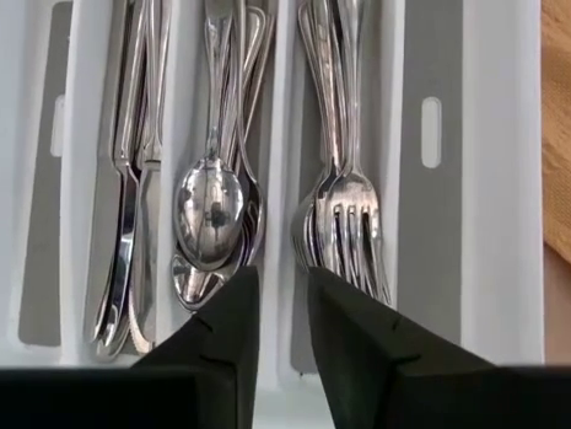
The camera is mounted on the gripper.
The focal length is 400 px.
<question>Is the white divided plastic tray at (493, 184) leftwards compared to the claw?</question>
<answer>no</answer>
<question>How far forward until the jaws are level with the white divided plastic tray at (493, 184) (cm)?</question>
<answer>approximately 10.8 centimetres</answer>
